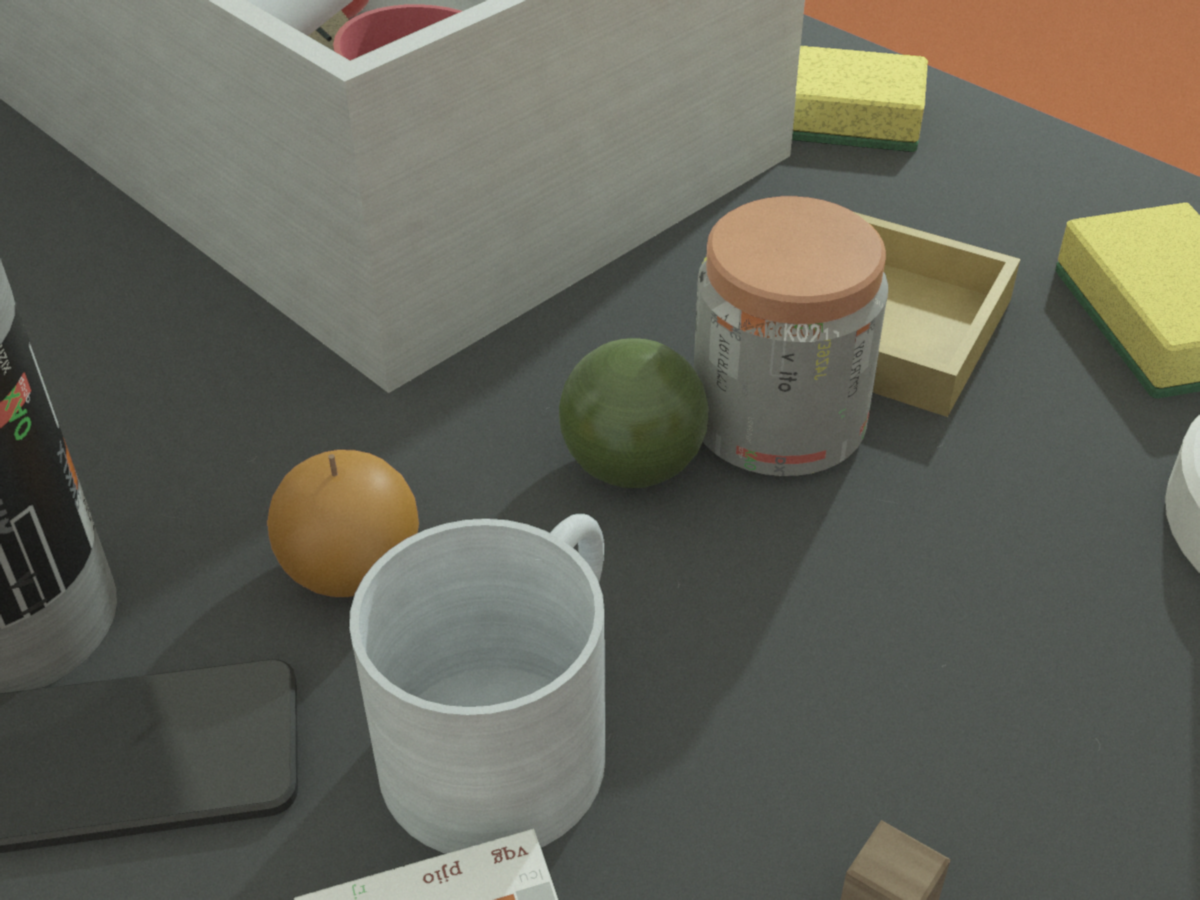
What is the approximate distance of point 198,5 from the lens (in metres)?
0.67

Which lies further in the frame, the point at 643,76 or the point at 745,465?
the point at 643,76

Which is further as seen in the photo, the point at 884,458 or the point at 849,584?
the point at 884,458

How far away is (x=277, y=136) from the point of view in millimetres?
674

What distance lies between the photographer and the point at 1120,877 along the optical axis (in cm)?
53.1

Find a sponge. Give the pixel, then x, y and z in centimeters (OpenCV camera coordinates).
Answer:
(859,99), at (15.1, -20.3, 85.9)

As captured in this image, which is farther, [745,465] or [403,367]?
[403,367]

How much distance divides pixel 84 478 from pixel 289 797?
0.21m

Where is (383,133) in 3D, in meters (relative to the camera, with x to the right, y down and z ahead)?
(-0.093, -0.136, 0.635)

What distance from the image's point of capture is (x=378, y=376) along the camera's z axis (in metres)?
0.72

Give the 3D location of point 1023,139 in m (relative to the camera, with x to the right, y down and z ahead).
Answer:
(0.253, -0.185, 0.884)

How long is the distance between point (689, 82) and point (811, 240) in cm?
17.4

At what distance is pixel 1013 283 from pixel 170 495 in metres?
0.43

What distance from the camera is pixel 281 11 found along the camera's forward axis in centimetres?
78.8

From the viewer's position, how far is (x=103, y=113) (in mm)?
814

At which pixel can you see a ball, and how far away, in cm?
(633,413), 62.8 cm

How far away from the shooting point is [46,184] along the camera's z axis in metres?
0.86

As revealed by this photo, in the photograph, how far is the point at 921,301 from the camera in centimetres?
76.7

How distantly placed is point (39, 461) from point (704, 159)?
1.346ft
